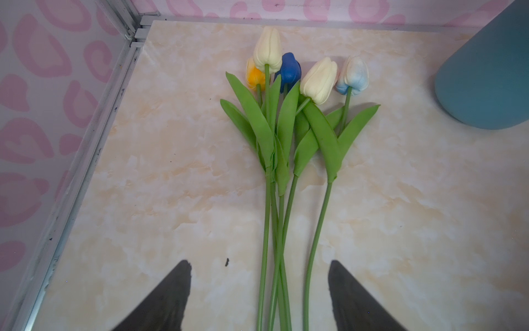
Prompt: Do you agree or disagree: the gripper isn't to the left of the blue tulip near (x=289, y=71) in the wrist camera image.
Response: disagree

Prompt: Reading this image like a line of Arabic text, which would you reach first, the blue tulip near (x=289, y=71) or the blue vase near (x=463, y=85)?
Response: the blue vase

